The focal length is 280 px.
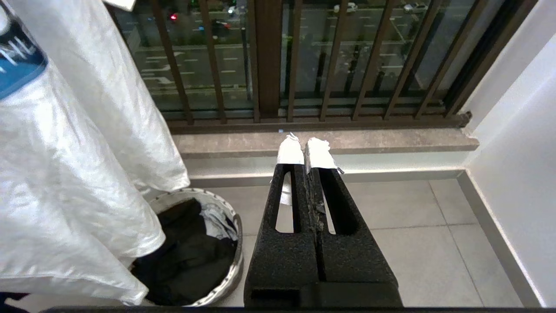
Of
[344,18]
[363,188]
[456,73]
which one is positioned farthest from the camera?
[363,188]

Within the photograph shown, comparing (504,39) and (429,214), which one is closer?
(504,39)

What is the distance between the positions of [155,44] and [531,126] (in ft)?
3.987

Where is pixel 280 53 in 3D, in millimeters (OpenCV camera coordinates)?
(1, -322, 886)

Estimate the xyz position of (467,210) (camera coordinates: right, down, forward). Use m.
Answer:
(0.788, 0.229, 1.179)

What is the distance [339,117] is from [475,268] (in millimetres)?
761

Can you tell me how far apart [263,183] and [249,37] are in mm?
631

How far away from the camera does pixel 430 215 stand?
116.7cm

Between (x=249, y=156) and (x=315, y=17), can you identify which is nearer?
(x=315, y=17)

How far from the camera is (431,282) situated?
1.009 m

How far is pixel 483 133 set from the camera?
3.432ft

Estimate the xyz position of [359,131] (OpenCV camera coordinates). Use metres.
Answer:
(0.309, -0.097, 1.102)

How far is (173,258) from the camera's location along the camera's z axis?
2.586ft

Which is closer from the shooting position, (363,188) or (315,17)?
(315,17)

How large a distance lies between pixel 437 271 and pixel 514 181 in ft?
1.375

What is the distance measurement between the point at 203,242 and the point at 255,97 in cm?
51.6

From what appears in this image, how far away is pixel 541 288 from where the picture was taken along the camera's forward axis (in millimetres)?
930

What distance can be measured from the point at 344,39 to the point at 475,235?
927 millimetres

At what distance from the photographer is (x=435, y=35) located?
865 mm

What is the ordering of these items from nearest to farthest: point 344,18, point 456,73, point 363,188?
1. point 344,18
2. point 456,73
3. point 363,188

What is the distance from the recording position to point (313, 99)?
3.448ft

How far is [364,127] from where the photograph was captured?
1.091m

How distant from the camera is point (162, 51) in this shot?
86.4cm
